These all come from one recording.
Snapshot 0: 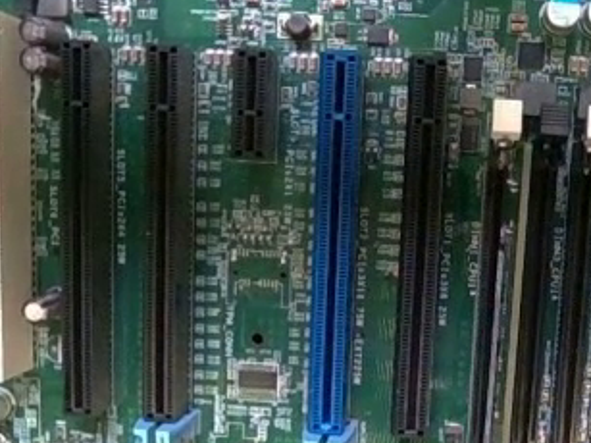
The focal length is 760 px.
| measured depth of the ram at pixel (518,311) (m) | 0.17 |
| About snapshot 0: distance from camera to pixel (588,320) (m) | 0.17 |
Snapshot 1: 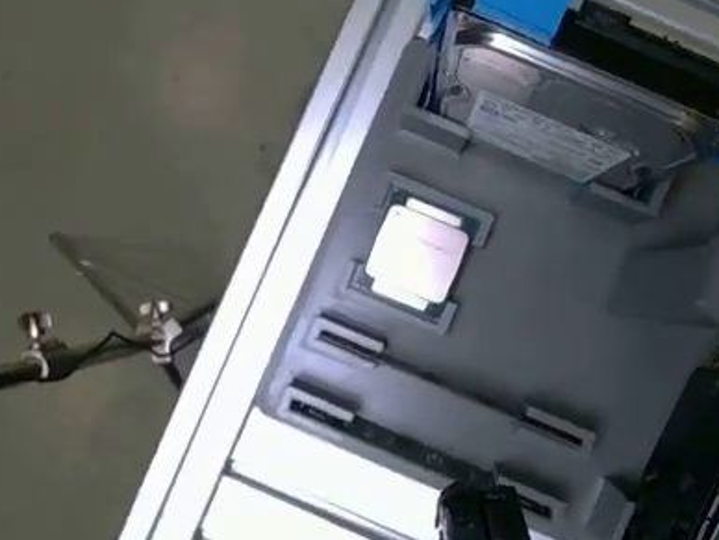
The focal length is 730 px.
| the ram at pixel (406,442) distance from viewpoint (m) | 0.36 |
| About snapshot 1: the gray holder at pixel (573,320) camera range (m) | 0.36 |
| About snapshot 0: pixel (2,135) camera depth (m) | 0.19 |
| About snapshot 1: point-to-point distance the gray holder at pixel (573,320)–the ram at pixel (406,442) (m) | 0.10 |
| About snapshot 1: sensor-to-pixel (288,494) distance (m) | 0.37 |
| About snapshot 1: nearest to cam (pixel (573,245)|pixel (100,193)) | pixel (573,245) |
